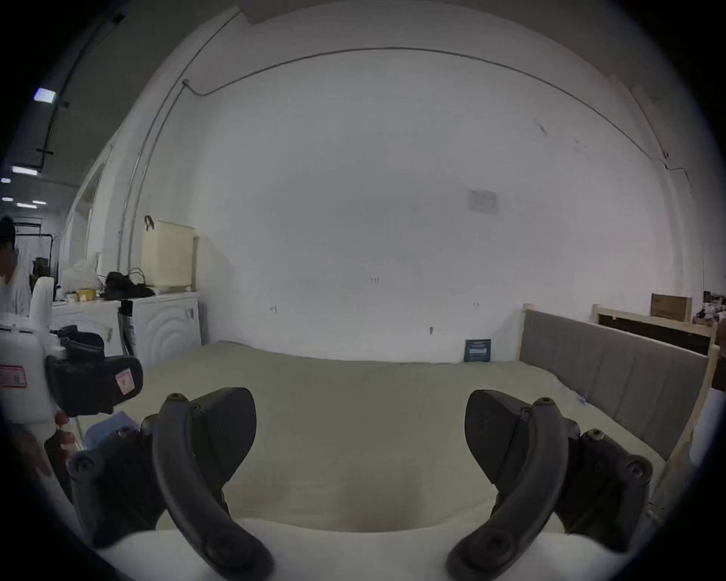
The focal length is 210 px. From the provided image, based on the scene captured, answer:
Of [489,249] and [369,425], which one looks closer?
[369,425]

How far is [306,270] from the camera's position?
49.47 inches

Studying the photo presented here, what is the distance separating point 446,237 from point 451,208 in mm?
182

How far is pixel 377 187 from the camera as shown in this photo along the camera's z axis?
1194 mm

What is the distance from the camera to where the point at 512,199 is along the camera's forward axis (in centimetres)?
110.4

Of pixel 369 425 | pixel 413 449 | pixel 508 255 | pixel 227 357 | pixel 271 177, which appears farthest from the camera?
pixel 271 177

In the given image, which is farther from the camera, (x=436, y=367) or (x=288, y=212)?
(x=288, y=212)

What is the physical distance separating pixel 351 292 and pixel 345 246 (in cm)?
27.0

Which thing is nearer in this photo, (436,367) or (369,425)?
(369,425)

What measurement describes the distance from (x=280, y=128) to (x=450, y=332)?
1.854 metres

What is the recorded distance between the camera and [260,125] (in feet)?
4.106

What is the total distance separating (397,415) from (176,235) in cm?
170.8

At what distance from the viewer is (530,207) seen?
1088 mm

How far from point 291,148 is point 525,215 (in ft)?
5.411

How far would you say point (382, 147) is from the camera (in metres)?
1.177

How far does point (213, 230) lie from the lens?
133.1 centimetres

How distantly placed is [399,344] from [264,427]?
86.7 centimetres

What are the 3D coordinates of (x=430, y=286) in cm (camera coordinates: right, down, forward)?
(38.6, -2.7, 118.6)

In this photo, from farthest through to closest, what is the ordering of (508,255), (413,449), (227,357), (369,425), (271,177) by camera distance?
(271,177) > (508,255) > (227,357) > (369,425) > (413,449)

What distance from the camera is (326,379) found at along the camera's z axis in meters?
0.919

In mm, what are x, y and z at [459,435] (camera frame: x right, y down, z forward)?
(284, 428, 502)

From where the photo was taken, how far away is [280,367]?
1002mm

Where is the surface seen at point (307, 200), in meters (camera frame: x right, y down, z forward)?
(-0.345, -0.563, 1.239)
